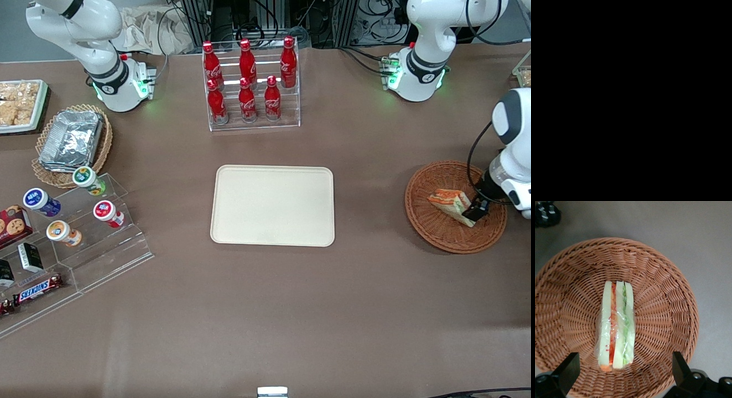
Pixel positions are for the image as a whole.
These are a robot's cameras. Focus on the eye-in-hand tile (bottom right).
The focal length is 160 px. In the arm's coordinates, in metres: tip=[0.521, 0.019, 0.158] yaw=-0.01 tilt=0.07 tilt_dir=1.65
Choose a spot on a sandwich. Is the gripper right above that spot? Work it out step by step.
Sandwich: pixel (617, 328)
Going straight down, the gripper lands at: (640, 321)
Gap right in the picture ≈ -0.030 m
Gap up in the picture ≈ 0.008 m (measured in the arm's xy plane; from this camera angle, the point appears below the landing spot)
Picture right, in the arm's axes = (cos(yaw), sin(yaw)) = (cos(-0.01), sin(-0.01)) = (1.000, -0.010)
Picture up, in the arm's axes = (-sin(yaw), cos(yaw)) = (0.010, 1.000)
Move = gap right × picture right + gap up × picture up = -0.030 × (1.000, -0.010) + 0.008 × (0.010, 1.000) = (-0.030, 0.008) m
Goal = tip + move = (0.521, 0.019) + (-0.030, 0.008) = (0.491, 0.027) m
Distance to move = √((-0.030)² + 0.008²) = 0.031 m
Lined up (within 0.02 m)? 0.031 ≥ 0.02, so no
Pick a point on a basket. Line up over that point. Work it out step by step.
Basket: pixel (669, 283)
Going straight down, the gripper lands at: (640, 321)
Gap right in the picture ≈ 0.052 m
Gap up in the picture ≈ 0.073 m
Picture right, in the arm's axes = (cos(yaw), sin(yaw)) = (cos(-0.01), sin(-0.01)) = (1.000, -0.010)
Picture up, in the arm's axes = (-sin(yaw), cos(yaw)) = (0.010, 1.000)
Move = gap right × picture right + gap up × picture up = 0.052 × (1.000, -0.010) + 0.073 × (0.010, 1.000) = (0.053, 0.072) m
Goal = tip + move = (0.521, 0.019) + (0.053, 0.072) = (0.574, 0.091) m
Distance to move = √(0.053² + 0.072²) = 0.089 m
Lined up to begin with (within 0.02 m)? 0.089 ≥ 0.02, so no
